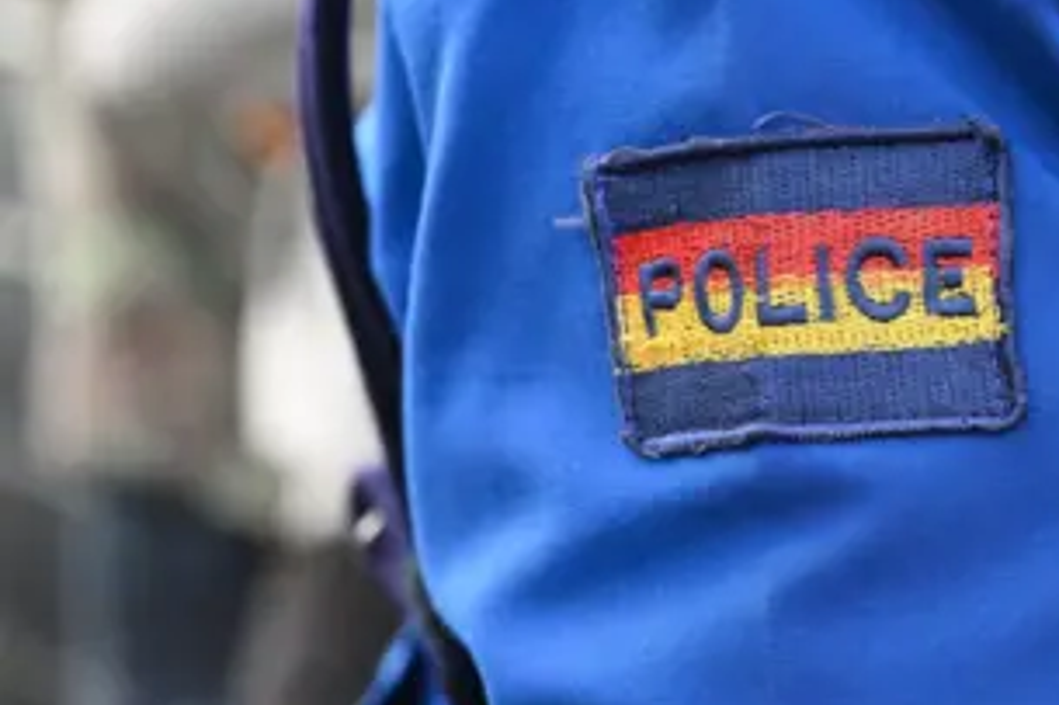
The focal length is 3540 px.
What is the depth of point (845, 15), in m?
0.651
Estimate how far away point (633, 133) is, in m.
0.656
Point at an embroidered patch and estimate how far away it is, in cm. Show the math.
Location: (807, 286)
Edges: (605, 293), (1008, 283)
Apparent size = √((1008 - 605)² + (293 - 283)²) = 403 px
Real size ≈ 7.4 cm
Depth = focal length × real size / apparent size = 3540 × 7.4 / 403 = 65.0 cm
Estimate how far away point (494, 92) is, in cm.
67.4
